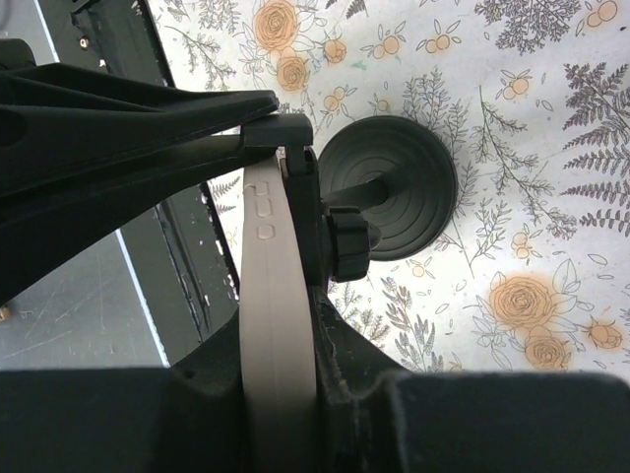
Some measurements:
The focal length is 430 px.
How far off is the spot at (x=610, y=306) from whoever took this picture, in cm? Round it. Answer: ~30 cm
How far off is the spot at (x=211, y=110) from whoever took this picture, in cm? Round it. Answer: ~12 cm
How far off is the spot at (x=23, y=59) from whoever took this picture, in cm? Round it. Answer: ~13 cm
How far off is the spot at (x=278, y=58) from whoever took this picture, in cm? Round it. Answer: ~35 cm
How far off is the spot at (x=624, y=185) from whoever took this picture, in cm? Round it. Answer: ~28 cm
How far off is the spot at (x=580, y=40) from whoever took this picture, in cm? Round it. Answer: ~27 cm
